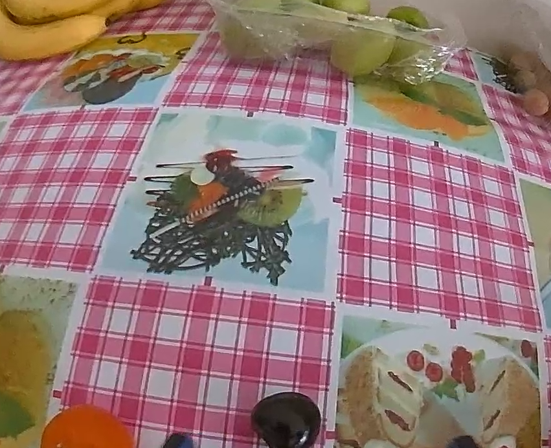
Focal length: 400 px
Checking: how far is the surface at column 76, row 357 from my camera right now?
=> 16.1 cm
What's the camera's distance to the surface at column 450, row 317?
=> 18.1 cm
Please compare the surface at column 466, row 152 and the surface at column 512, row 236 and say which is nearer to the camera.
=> the surface at column 512, row 236
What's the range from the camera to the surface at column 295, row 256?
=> 19.6 cm
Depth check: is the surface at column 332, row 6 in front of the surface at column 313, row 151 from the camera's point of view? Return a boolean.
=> false
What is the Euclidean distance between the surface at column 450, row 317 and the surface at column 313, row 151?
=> 12.4 cm
